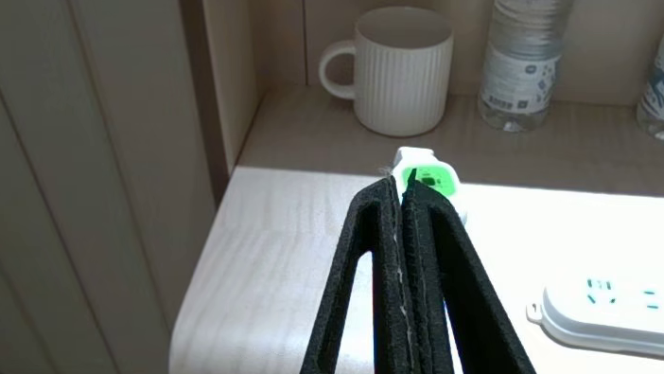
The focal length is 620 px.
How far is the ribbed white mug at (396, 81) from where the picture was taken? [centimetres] 55.9 centimetres
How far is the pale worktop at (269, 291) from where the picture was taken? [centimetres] 44.8 centimetres
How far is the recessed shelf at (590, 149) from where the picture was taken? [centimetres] 57.3 centimetres
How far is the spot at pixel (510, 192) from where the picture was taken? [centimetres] 53.0 centimetres
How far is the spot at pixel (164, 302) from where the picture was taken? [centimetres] 91.5 centimetres
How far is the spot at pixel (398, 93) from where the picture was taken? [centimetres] 56.6 centimetres
